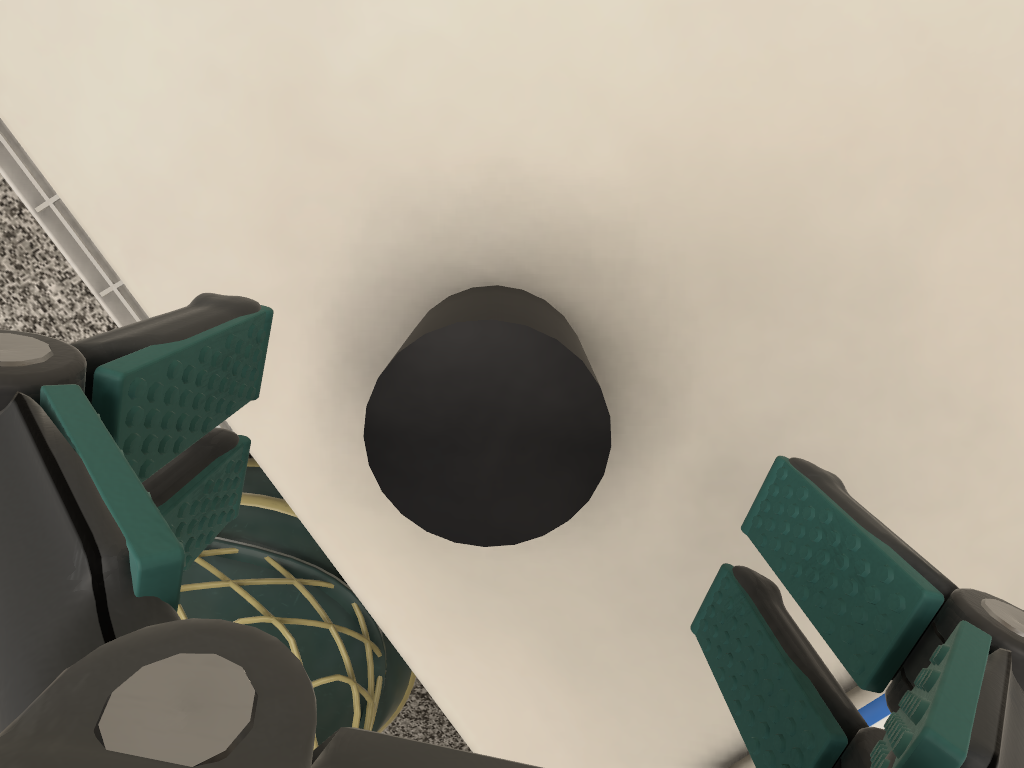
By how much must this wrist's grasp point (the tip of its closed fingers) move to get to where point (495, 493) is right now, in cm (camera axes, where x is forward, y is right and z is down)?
(0.9, -0.2, 0.4)

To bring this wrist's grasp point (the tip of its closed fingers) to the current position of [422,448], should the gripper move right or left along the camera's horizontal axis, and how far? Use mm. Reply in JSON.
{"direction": "left", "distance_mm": 19}

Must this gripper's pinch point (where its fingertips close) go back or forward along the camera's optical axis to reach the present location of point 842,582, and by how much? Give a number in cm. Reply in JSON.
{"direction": "back", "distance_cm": 2.9}

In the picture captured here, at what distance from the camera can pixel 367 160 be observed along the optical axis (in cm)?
16.1

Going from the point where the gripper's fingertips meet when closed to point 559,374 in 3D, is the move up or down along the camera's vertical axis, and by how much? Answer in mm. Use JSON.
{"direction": "up", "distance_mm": 25}

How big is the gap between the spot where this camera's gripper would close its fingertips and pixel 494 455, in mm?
8

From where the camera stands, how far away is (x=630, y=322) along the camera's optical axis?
0.578 feet

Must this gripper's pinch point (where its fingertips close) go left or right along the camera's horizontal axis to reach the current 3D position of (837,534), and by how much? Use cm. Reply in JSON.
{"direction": "right", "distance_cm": 6.1}

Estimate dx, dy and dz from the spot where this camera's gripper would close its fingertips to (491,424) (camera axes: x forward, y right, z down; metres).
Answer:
(0.003, -0.003, -0.013)

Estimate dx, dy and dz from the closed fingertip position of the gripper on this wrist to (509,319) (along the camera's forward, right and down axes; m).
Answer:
(0.001, 0.001, -0.038)

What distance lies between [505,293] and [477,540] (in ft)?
0.226

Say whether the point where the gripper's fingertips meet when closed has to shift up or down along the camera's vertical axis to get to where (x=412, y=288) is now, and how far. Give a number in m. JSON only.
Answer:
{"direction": "up", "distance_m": 0.052}

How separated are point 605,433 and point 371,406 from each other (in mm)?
56

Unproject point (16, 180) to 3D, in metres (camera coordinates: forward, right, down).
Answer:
(0.780, -0.693, -0.285)

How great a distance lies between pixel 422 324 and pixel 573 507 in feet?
0.203

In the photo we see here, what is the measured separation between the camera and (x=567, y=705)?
227 mm

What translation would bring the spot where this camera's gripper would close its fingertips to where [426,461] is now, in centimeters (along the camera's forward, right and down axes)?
(0.6, -1.9, -0.4)

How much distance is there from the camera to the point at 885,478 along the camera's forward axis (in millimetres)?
194

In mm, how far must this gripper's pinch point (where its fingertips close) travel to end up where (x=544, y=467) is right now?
12

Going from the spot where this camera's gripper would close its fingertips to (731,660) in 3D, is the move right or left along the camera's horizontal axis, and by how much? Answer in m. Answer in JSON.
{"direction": "right", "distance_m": 0.049}
